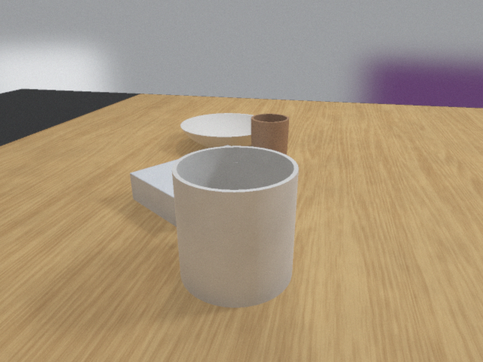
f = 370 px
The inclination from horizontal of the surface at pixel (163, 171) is 0°.
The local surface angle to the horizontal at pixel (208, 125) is 44°.
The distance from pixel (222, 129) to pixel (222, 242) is 417 millimetres.
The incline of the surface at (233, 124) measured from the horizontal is 43°.
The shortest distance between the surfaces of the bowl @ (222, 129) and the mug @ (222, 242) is 174 millimetres.
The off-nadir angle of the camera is 67°.
